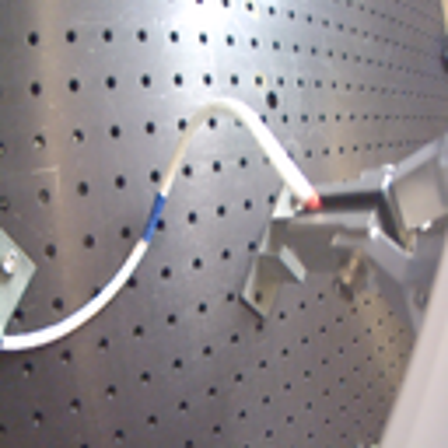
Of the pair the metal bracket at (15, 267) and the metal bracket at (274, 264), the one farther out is the metal bracket at (274, 264).
